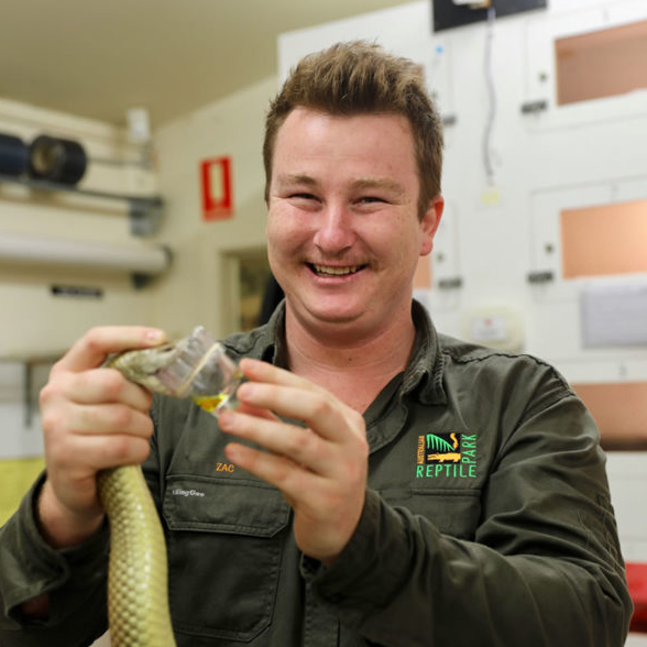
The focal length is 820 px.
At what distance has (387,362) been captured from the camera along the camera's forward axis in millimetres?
1399

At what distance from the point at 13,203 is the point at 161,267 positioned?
0.98m

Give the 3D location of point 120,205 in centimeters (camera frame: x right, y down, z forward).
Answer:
(-126, -74, 509)

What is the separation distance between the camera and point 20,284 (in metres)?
4.49

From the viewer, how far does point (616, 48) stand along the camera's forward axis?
2.75m

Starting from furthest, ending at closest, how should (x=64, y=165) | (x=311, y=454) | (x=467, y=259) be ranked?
(x=64, y=165), (x=467, y=259), (x=311, y=454)

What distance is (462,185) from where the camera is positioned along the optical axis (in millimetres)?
2965

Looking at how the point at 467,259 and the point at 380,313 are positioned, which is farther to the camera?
the point at 467,259

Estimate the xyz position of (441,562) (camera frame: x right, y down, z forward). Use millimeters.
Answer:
(127, 257, 878)

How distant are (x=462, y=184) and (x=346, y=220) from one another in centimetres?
180

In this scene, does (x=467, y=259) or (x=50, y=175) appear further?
(x=50, y=175)

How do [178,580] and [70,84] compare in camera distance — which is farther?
[70,84]

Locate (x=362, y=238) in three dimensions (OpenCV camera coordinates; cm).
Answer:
(6, -13, 127)

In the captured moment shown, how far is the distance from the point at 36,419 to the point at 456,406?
141 inches

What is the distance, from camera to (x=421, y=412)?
1307 millimetres

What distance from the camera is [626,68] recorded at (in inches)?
108

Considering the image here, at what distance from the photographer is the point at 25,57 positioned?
4086 mm

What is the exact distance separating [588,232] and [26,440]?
308 centimetres

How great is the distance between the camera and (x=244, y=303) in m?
5.13

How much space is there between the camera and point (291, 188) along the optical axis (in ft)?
4.19

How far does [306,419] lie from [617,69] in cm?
243

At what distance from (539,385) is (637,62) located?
1.86m

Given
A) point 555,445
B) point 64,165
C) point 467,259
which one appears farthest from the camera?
point 64,165
